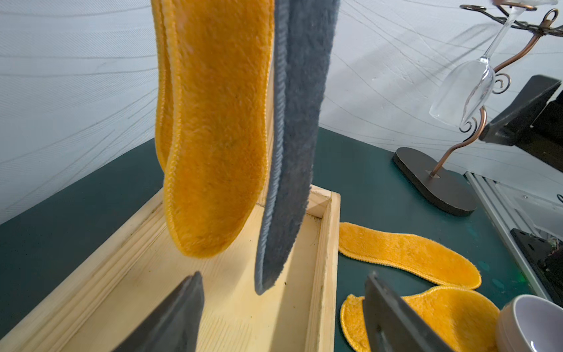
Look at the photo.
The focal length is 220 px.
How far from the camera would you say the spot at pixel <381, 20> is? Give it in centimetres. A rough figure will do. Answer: 51
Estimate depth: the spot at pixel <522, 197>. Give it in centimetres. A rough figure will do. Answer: 57
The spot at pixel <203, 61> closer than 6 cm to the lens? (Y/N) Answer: N.
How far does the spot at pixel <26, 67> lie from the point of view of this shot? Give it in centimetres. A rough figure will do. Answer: 24
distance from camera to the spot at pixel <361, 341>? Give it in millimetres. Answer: 254
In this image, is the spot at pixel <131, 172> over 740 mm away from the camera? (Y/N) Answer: N.
